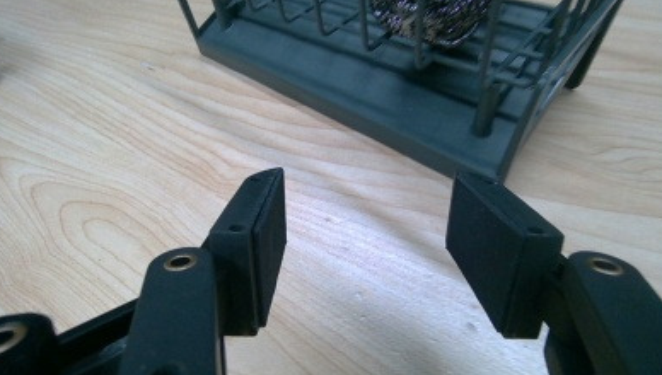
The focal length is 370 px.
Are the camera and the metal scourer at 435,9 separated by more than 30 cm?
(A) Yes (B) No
B
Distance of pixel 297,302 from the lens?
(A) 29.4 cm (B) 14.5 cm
B
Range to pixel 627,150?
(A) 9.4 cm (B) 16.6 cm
B
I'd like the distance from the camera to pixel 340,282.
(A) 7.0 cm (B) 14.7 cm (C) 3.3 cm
B
